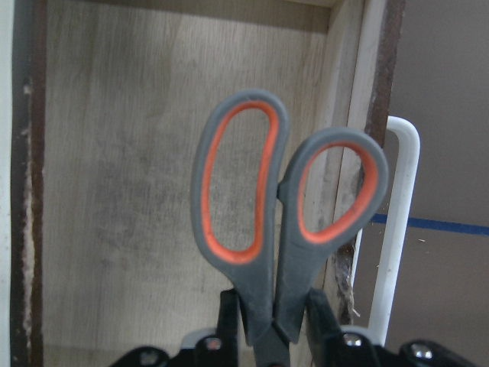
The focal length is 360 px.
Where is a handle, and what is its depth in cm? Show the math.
Position in the image: (248, 267)
Edge pixels: (191, 210), (273, 218)
Size in the image = √((273 - 191)² + (218 - 210)²) = 82 px
Real size ≈ 3.3 cm
Distance = focal length × real size / size in the image = 360 × 3.3 / 82 = 14.5 cm
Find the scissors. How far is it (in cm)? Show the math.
Position in the image: (272, 313)
Edge pixels: (192, 181), (326, 257)
Size in the image = √((326 - 192)² + (257 - 181)²) = 154 px
Real size ≈ 6.2 cm
Distance = focal length × real size / size in the image = 360 × 6.2 / 154 = 14.5 cm
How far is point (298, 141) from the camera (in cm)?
24.6
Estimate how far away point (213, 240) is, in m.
0.141
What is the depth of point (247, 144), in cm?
24.1
